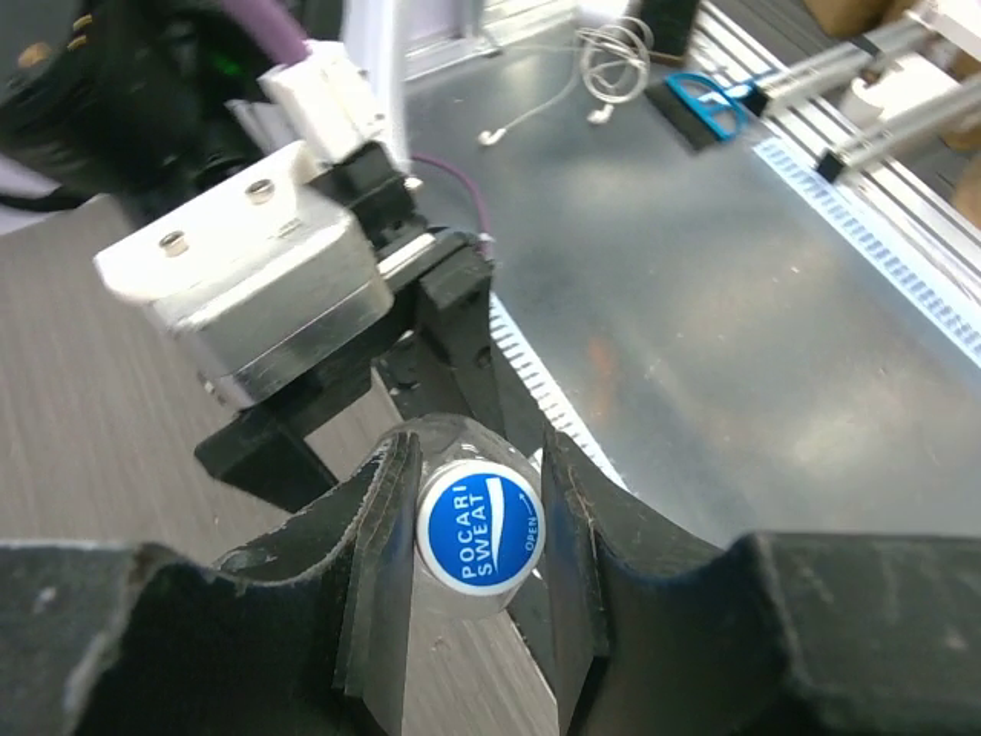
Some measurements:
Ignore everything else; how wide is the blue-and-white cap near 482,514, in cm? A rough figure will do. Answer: Looks like 2 centimetres.
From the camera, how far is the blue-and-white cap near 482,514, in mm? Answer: I'd say 106 millimetres.
